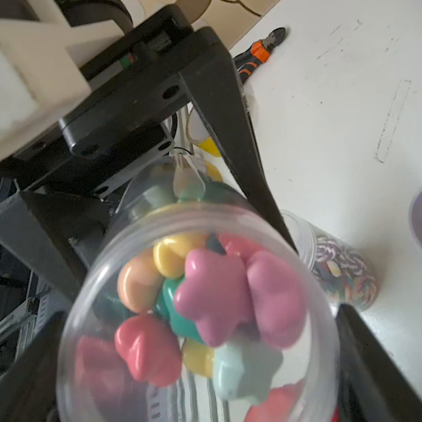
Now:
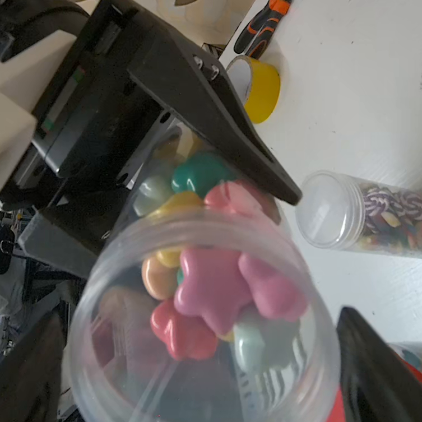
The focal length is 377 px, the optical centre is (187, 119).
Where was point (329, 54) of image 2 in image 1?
[298, 109]
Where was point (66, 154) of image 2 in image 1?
[88, 132]
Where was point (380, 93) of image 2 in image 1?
[339, 155]
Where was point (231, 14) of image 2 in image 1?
hidden
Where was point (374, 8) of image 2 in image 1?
[346, 78]
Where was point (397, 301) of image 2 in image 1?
hidden
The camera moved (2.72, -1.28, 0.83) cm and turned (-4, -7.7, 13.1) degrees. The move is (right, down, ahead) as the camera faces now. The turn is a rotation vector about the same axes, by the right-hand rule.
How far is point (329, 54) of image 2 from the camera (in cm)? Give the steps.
In image 1: (298, 109)
Lens distortion: small, but non-square pixels can throw off triangulation
Depth ≈ 46.7 cm
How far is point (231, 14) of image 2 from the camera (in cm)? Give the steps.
In image 1: hidden, so can't triangulate
Depth ≈ 74.2 cm
